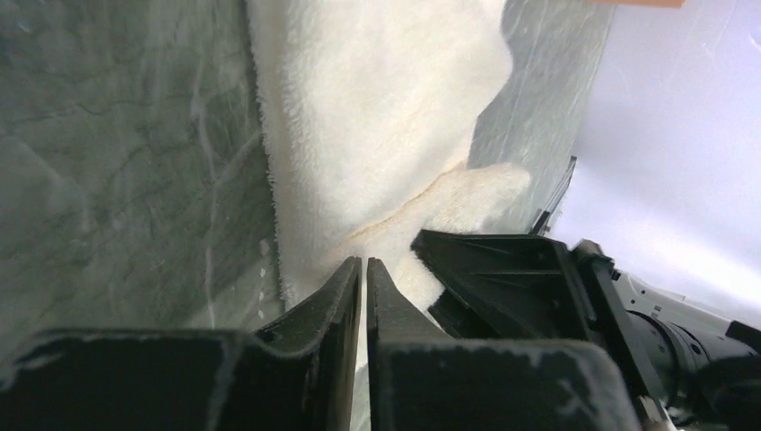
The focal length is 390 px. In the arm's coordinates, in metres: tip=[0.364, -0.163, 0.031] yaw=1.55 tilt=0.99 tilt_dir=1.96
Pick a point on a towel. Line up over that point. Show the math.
Towel: at (384, 71)
Where the gripper would land: (332, 248)
Gap right in the picture ≈ 0.027 m
Gap up in the picture ≈ 0.066 m
Picture right, in the arm's axes = (cos(yaw), sin(yaw)) = (cos(1.55), sin(1.55)) = (0.021, 1.000)
Picture up, in the arm's axes = (-sin(yaw), cos(yaw)) = (-1.000, 0.021)
Move = gap right × picture right + gap up × picture up = 0.027 × (0.021, 1.000) + 0.066 × (-1.000, 0.021) = (-0.065, 0.028) m
New position = tip + move = (0.364, -0.163) + (-0.065, 0.028) = (0.299, -0.135) m
Distance to move = √((-0.065)² + 0.028²) = 0.071 m
Lined up before the move (within 0.02 m)? 0.071 ≥ 0.02, so no
